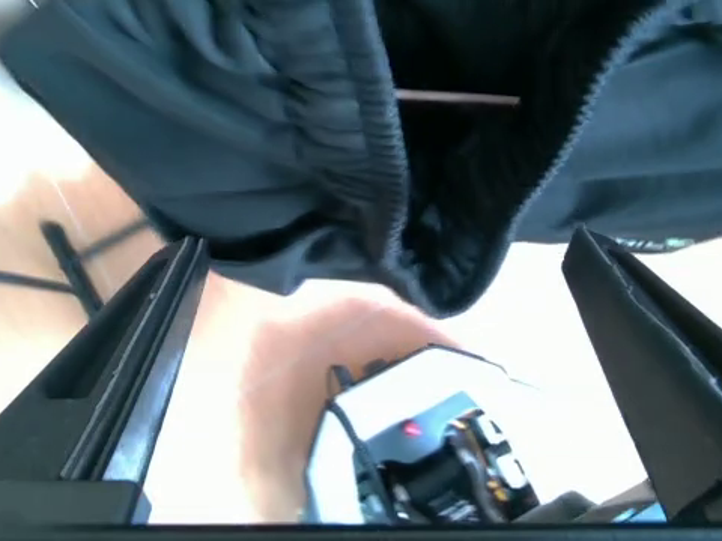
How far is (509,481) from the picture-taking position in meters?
1.030

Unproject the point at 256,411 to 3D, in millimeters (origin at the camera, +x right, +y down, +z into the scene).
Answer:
(-264, 353, 1221)

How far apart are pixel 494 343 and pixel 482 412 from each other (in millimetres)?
312

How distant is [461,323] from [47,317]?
106.3 centimetres

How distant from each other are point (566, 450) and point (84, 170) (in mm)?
1347

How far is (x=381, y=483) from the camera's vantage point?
3.190ft

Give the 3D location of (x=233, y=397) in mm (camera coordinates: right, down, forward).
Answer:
(-322, 320, 1222)

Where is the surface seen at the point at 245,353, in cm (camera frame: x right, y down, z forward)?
(-29.6, 21.3, 124.1)

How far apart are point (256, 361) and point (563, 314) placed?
816 millimetres

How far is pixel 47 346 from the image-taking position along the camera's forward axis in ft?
3.957

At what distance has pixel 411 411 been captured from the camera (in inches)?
38.99

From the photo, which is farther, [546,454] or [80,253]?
[80,253]

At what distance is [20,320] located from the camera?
3.989 feet

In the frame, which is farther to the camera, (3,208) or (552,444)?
(3,208)

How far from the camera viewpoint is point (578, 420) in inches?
50.09

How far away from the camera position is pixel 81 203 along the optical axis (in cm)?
126.9

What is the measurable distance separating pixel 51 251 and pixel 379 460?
95.9 centimetres

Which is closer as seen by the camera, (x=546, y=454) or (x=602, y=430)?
(x=546, y=454)

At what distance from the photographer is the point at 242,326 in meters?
1.251

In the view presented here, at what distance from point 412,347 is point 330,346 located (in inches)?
8.41

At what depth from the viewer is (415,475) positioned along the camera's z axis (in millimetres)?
985
